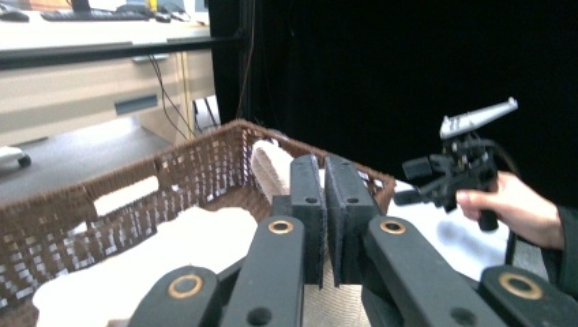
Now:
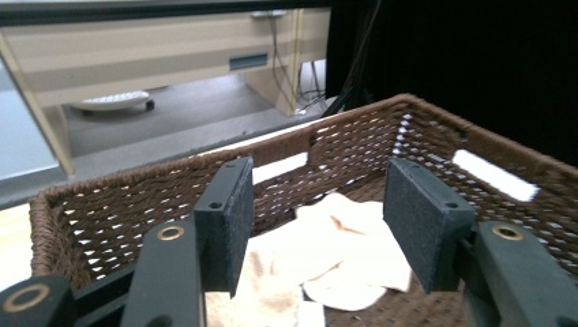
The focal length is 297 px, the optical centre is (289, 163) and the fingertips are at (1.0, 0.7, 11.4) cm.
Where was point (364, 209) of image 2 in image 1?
[219, 215]
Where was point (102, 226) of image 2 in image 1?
out of view
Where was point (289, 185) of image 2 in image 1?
[144, 207]
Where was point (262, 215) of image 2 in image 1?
[122, 239]
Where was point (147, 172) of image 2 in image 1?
out of view
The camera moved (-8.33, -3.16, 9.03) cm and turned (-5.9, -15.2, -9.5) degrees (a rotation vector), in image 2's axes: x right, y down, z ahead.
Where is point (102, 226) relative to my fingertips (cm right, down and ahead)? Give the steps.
Match in image 1: out of view, so can't triangulate
Depth by eye ≈ 23.3 cm
Right of the camera = (x - centre x) × depth / focal length = (102 - 289) × 23.3 / 297 = -14.7 cm
Down from the camera = (y - centre y) × depth / focal length = (226 - 163) × 23.3 / 297 = 4.9 cm
From the fingertips = (right, down, depth) - fingertips = (-14.7, 4.9, 23.3) - (1.0, 0.7, 11.4) = (-15.7, 4.2, 11.9) cm
If I closed now, would that point be between the fingertips? no
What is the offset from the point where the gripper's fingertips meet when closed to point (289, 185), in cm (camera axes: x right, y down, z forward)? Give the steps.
Match in image 1: (144, 207)
Lens distortion: small
Without the rotation = (144, 207) rotated by (5.9, 15.2, 9.5) degrees = (230, 158)
Parallax in x = 230 - 289 = -59 px
Pixels from centre = 230 - 289 = -59 px
Depth = (focal length × move right - pixels from centre × move ahead) / parallax = (297 × (-8.33) - (-59) × 9.03) / (-59) = (-2474.01 - (-532.77)) / (-59) = -1941.24 / (-59) = 32.9 cm
Right of the camera = (x - centre x) × depth / focal length = (289 - 289) × 32.9 / 297 = 0.0 cm
Down from the camera = (y - centre y) × depth / focal length = (185 - 163) × 32.9 / 297 = 2.4 cm
From the fingertips = (right, down, depth) - fingertips = (0.0, 2.4, 32.9) - (1.0, 0.7, 11.4) = (-1.0, 1.7, 21.5) cm
If I closed now, would that point be between the fingertips? no
